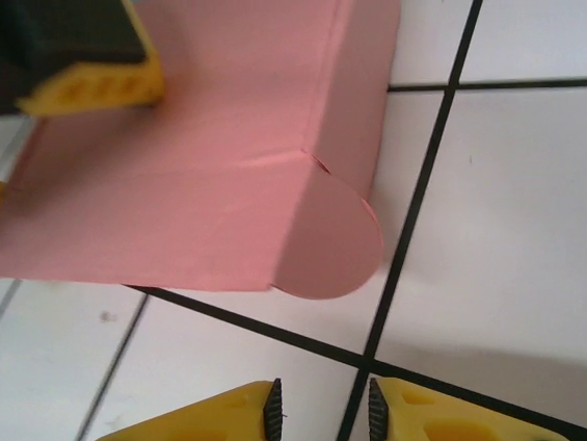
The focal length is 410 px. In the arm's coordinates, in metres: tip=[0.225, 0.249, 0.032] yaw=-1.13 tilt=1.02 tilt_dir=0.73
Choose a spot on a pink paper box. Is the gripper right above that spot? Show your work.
Pink paper box: pixel (230, 187)
Going straight down, the gripper lands at: (364, 413)
Error right in the image ~ -0.020 m
Error up in the image ~ 0.055 m
Image right, in the arm's axes = (cos(yaw), sin(yaw)) = (cos(-1.13), sin(-1.13)) = (0.427, -0.904)
Image up, in the arm's axes = (-sin(yaw), cos(yaw)) = (0.904, 0.427)
Move = error right * image right + error up * image up = -0.020 * (0.427, -0.904) + 0.055 * (0.904, 0.427) = (0.041, 0.042) m
Target = tip + move = (0.225, 0.249) + (0.041, 0.042) = (0.266, 0.291) m
Length of the move = sqrt(0.041**2 + 0.042**2) = 0.059 m
Lined up (within 0.02 m)? 0.059 >= 0.02, so no
